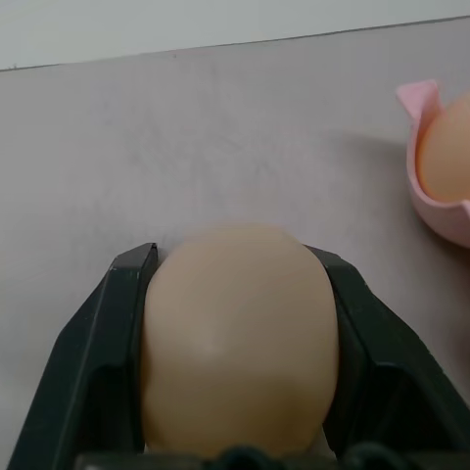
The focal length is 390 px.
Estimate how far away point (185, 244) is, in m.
0.079
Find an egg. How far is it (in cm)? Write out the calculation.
Position in the image: (239, 350)
Edge pixels: (142, 340), (337, 340)
Span in the image = 337 - 142 = 195 px
Real span: about 3.4 cm
Depth = focal length * real span / span in the image = 390 * 3.4 / 195 = 6.8 cm
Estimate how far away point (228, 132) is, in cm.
12.8
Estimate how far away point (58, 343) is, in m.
0.064
